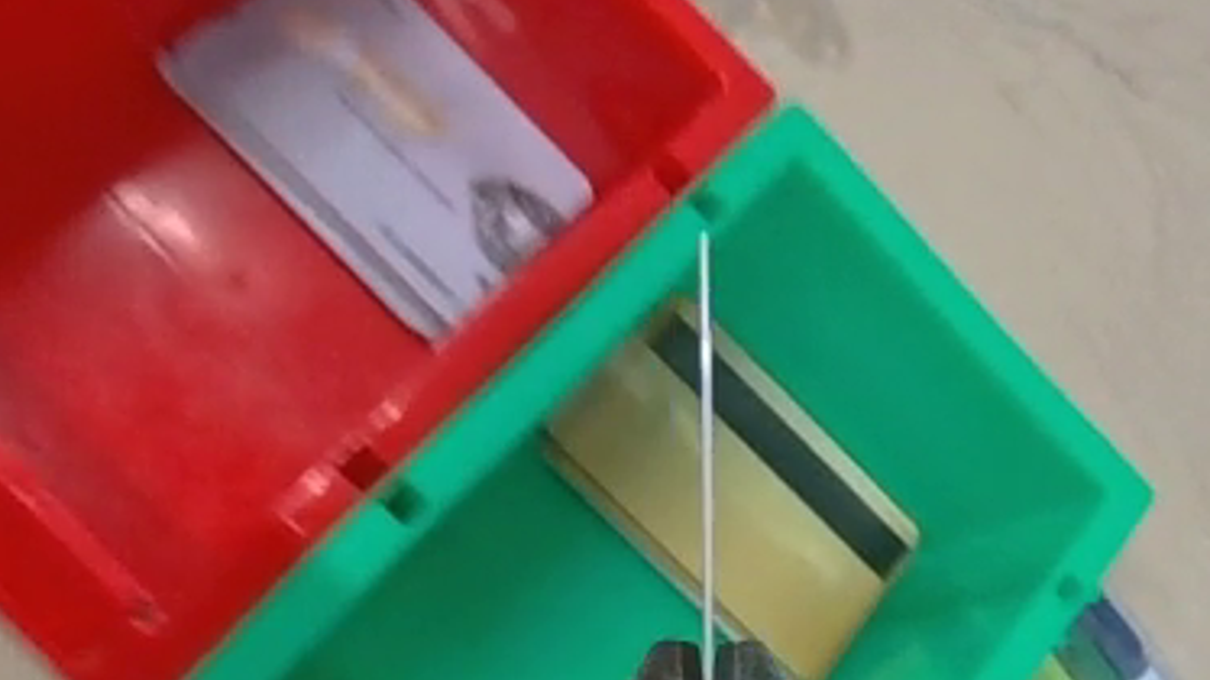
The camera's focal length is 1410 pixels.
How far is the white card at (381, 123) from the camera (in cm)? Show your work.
Physical size ≈ 5.8 cm
Endpoints: (292, 210), (460, 48)
Apparent size = √((460 - 292)² + (210 - 48)²) = 233 px
Depth = focal length · physical size / apparent size = 1410 · 5.8 / 233 = 35.1 cm
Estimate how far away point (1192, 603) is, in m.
0.411
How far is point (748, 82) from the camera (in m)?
0.294
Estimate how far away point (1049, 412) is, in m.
0.310
